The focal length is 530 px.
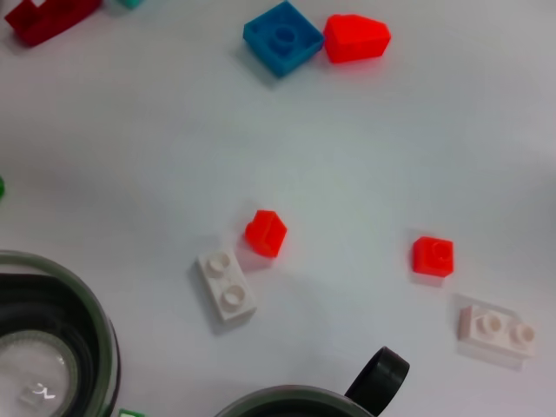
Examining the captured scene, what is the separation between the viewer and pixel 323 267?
0.247 metres

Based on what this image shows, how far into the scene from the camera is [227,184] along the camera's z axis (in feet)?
0.839

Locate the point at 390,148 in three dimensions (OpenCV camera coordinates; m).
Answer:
(0.063, -0.033, 0.280)

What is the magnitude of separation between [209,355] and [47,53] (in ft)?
0.560

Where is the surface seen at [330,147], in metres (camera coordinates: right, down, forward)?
(0.030, -0.034, 0.274)

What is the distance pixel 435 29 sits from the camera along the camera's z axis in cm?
32.0

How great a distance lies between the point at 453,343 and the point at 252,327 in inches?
3.65

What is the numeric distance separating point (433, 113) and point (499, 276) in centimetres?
9.5

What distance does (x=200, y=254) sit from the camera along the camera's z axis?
23.9 cm

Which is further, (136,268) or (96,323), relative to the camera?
(136,268)

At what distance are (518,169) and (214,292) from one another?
179mm

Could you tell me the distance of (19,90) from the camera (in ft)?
0.843

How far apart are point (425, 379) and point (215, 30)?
0.207 metres

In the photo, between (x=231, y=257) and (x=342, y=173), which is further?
(x=342, y=173)

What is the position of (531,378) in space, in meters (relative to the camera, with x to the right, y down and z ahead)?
(0.118, 0.076, 0.242)

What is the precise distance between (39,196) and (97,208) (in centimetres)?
2.6

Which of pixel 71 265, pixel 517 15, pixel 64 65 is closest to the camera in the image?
pixel 71 265

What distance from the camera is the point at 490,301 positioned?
254 millimetres

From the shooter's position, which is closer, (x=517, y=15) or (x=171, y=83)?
(x=171, y=83)

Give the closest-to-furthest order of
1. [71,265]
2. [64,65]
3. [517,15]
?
[71,265]
[64,65]
[517,15]

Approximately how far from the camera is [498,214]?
0.901 ft

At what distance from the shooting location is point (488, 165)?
28.6 centimetres

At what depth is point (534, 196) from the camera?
11.13 inches
